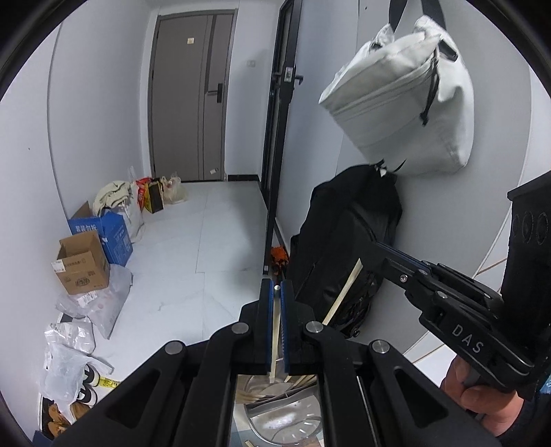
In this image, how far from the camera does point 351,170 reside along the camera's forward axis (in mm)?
419

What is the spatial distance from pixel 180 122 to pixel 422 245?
2276mm

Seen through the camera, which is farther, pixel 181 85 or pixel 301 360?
pixel 181 85

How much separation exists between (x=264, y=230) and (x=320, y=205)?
1.085m

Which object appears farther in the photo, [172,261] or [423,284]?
[172,261]

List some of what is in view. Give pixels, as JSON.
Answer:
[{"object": "steel holder", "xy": [276, 415]}]

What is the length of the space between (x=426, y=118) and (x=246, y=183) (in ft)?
7.194

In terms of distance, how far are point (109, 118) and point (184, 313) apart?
1.496 meters

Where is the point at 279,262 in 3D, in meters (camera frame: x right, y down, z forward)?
(0.027, 0.151, 1.134)

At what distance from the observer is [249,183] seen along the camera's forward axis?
7.476ft

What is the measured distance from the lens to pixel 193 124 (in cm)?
186.0

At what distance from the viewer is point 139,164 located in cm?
179.4

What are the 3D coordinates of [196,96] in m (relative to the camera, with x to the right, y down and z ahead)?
(-0.789, -1.386, 1.694)

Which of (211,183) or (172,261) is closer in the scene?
(172,261)

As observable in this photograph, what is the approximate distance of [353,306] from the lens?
1.356 ft

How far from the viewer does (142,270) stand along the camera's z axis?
1.045m

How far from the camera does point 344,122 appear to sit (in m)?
0.242

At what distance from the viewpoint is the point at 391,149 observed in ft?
0.791
